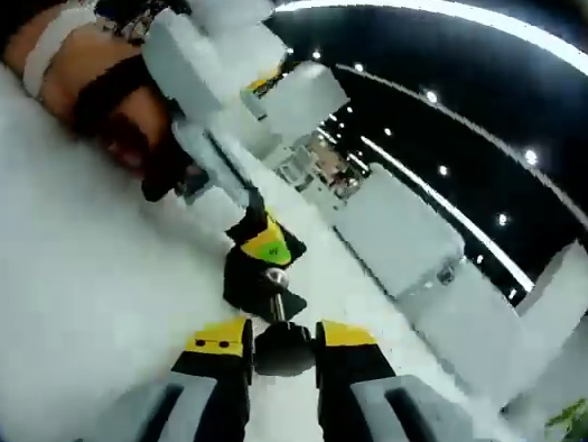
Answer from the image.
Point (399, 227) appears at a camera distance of 67 cm.
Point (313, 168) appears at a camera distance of 328 cm.
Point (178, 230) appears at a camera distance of 16 cm.
